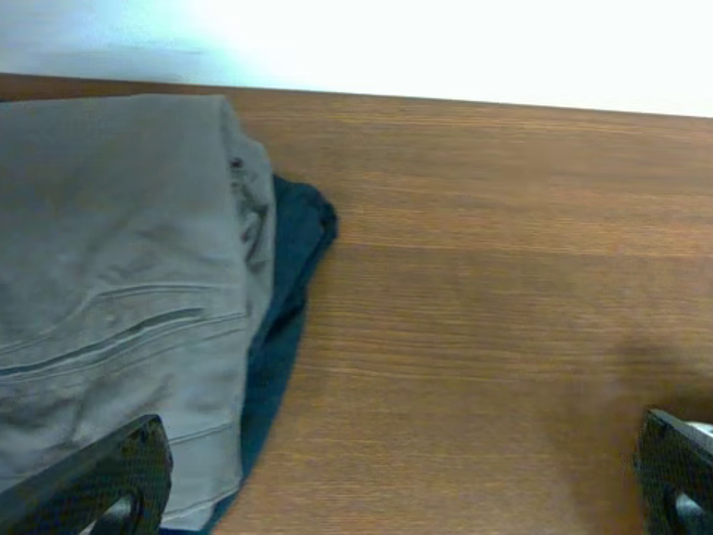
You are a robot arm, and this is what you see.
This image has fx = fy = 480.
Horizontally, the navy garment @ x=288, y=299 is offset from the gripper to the left.
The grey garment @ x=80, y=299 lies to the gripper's left.
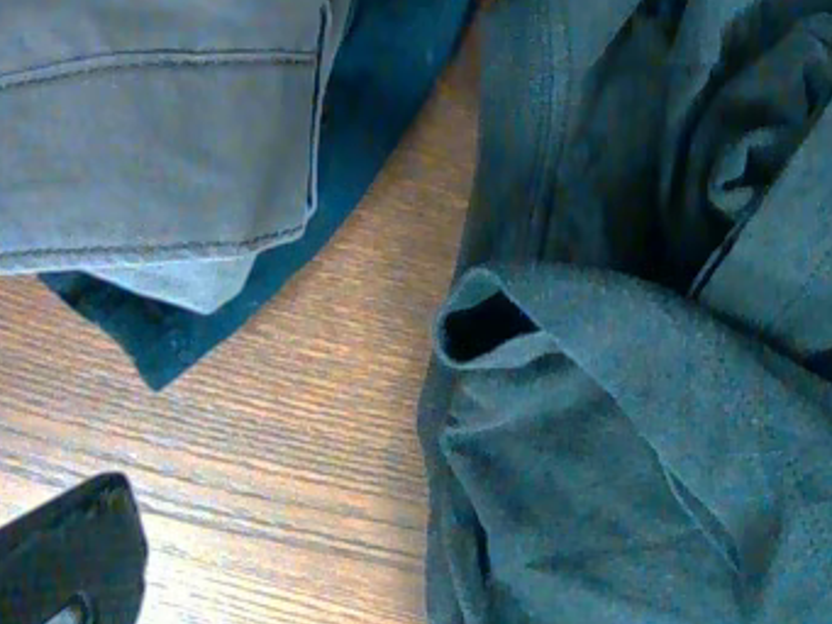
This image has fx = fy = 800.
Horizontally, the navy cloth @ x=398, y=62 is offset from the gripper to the left.
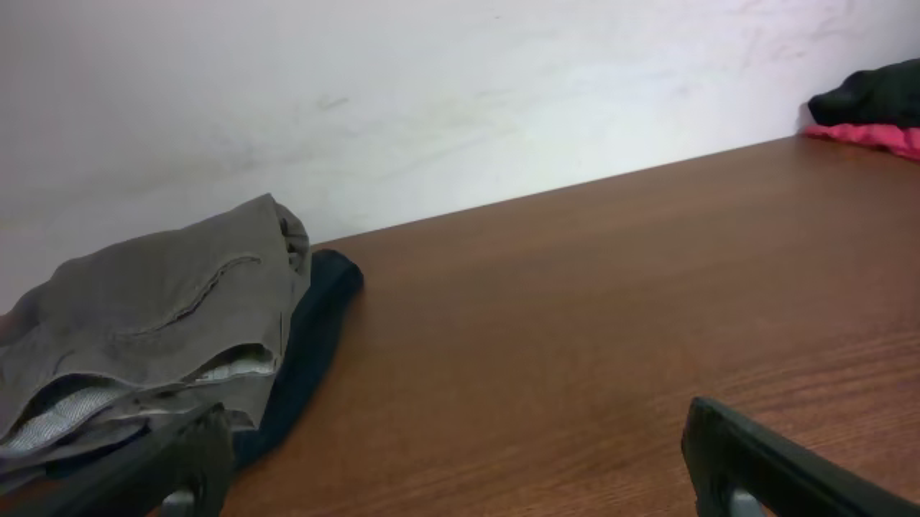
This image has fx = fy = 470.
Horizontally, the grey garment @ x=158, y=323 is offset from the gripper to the left.
